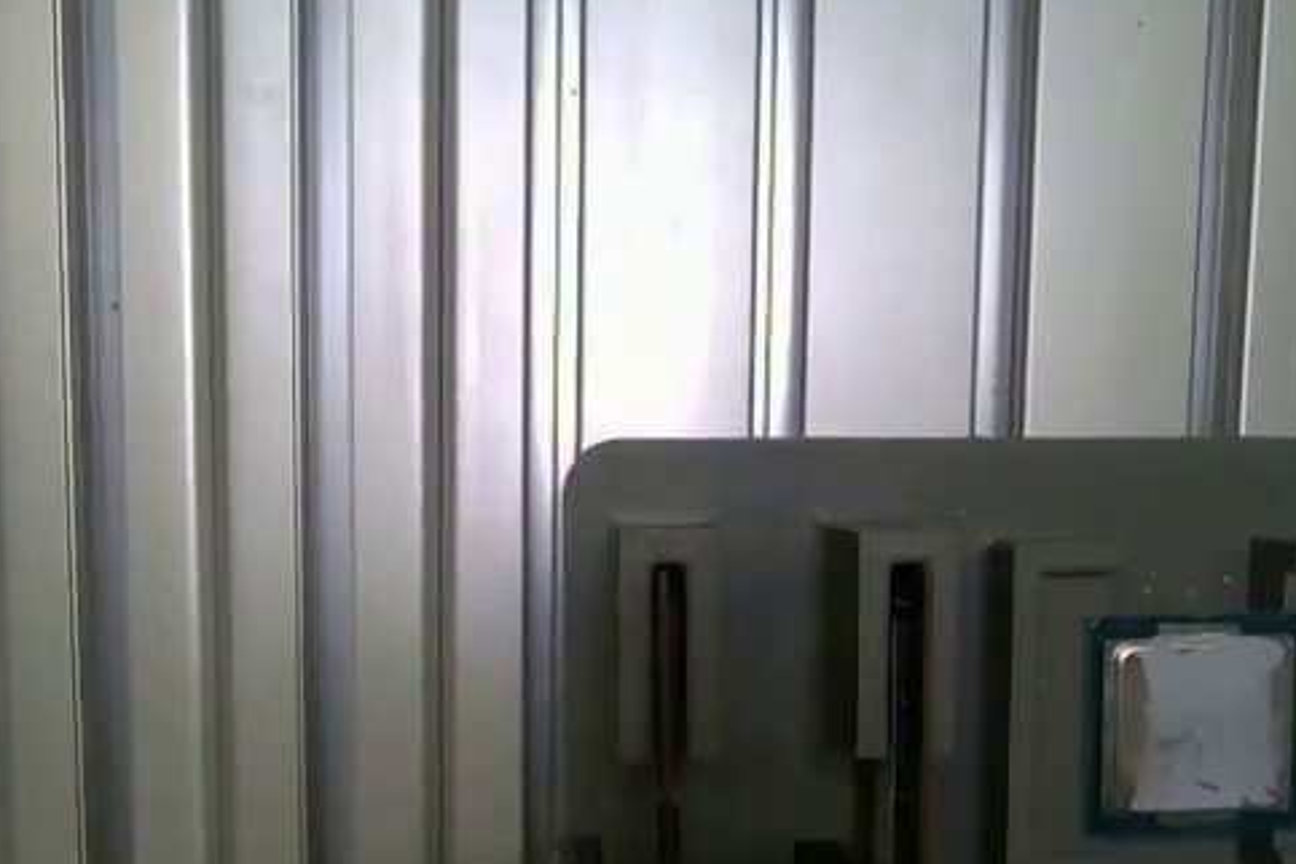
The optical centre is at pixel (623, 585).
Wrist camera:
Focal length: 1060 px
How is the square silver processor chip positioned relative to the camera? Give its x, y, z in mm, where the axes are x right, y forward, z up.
[93, 171, -22]
